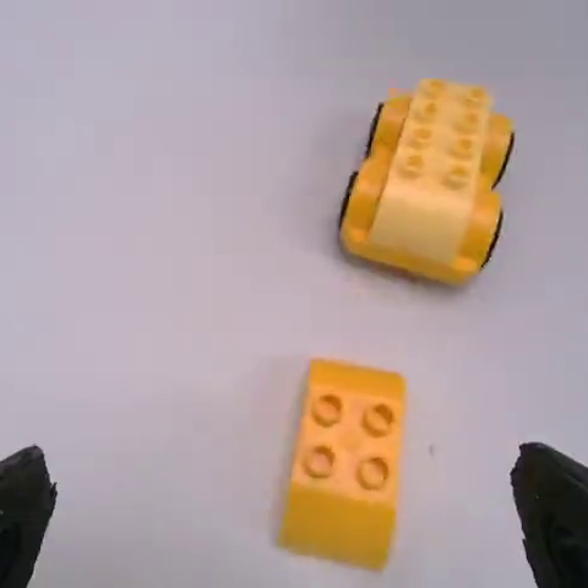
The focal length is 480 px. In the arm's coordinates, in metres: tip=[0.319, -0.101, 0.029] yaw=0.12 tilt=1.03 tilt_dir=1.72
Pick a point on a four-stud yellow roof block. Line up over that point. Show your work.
Four-stud yellow roof block: pixel (339, 515)
Going straight down, the gripper lands at: (292, 515)
Gap right in the picture ≈ 0.013 m
Gap up in the picture ≈ -0.001 m
Picture right, in the arm's axes = (cos(yaw), sin(yaw)) = (cos(0.12), sin(0.12)) = (0.993, 0.120)
Picture up, in the arm's axes = (-sin(yaw), cos(yaw)) = (-0.120, 0.993)
Move = gap right × picture right + gap up × picture up = 0.013 × (0.993, 0.120) + (-0.001) × (-0.120, 0.993) = (0.013, 0.001) m
Goal = tip + move = (0.319, -0.101) + (0.013, 0.001) = (0.332, -0.100) m
Distance to move = √(0.013² + 0.001²) = 0.013 m
Lined up to begin with (within 0.02 m)? 0.013 < 0.02, so yes
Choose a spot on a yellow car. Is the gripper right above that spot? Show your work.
Yellow car: pixel (422, 207)
Going straight down, the gripper lands at: (292, 515)
Gap right in the picture ≈ 0.048 m
Gap up in the picture ≈ 0.099 m
Picture right, in the arm's axes = (cos(yaw), sin(yaw)) = (cos(0.12), sin(0.12)) = (0.993, 0.120)
Picture up, in the arm's axes = (-sin(yaw), cos(yaw)) = (-0.120, 0.993)
Move = gap right × picture right + gap up × picture up = 0.048 × (0.993, 0.120) + 0.099 × (-0.120, 0.993) = (0.036, 0.104) m
Goal = tip + move = (0.319, -0.101) + (0.036, 0.104) = (0.355, 0.003) m
Distance to move = √(0.036² + 0.104²) = 0.110 m
Lined up (within 0.02 m)? 0.110 ≥ 0.02, so no
